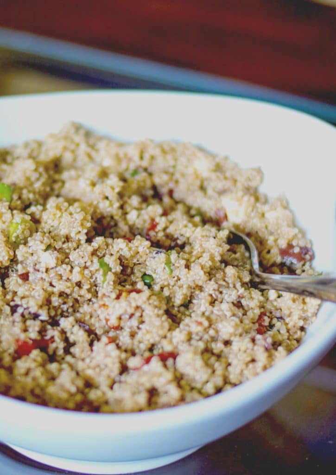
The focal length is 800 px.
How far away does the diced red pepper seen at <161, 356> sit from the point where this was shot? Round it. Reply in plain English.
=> The diced red pepper seen at <161, 356> lies at roughly 31 cm from the camera.
